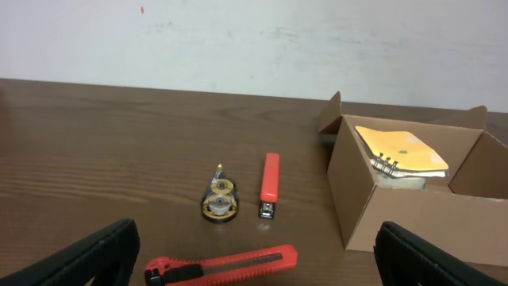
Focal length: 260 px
Give the depth of the yellow spiral notebook @ (x=402, y=157) relative to the camera. (in mm) Answer in JSON.
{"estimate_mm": 281}

How distant is the box @ (x=454, y=213) from the gripper fingertips? (in mm) Answer in JSON.
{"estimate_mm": 235}

Do you need to move left to be aligned with the yellow spiral notebook @ (x=402, y=157)? Answer in JSON.
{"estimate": false}

